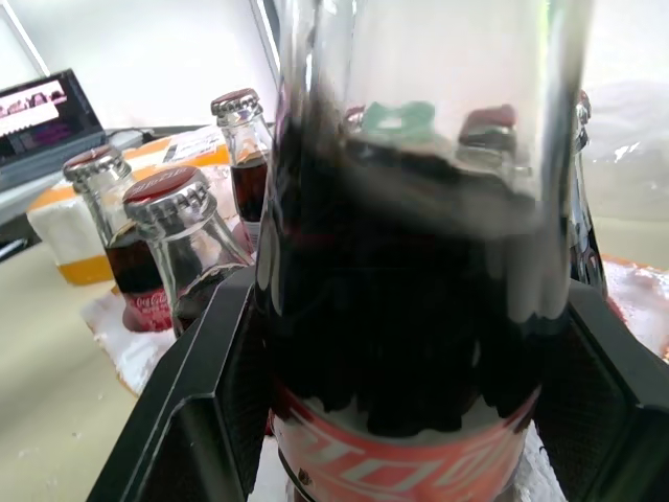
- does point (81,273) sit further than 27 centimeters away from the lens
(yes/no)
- yes
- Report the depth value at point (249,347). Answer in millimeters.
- Point (249,347) sits about 66 millimeters away.
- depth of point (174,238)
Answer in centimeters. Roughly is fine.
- It's roughly 14 centimeters from the lens.
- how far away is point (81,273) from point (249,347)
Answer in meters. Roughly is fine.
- Straight line: 0.49 meters.
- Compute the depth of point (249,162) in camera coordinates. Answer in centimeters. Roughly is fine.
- It's 26 centimeters away.
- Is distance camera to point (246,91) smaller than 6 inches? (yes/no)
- no
